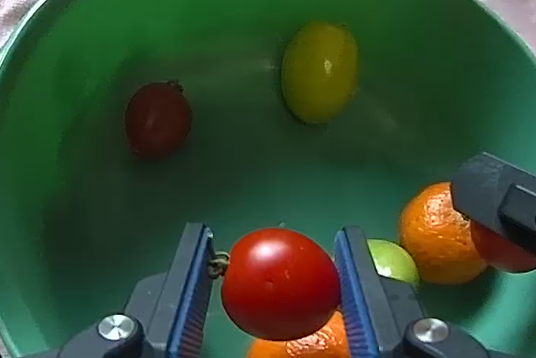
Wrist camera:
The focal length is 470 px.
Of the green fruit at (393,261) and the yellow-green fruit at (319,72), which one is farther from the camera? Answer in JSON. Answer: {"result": "yellow-green fruit"}
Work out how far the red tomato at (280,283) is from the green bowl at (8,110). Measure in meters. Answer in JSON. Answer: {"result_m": 0.084}
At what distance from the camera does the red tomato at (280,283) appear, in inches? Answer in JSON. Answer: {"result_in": 3.9}
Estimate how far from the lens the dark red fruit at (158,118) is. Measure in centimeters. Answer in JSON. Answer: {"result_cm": 18.2}
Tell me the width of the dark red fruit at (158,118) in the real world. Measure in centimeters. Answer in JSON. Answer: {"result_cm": 2.8}
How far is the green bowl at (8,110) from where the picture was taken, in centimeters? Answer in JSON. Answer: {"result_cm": 11.3}
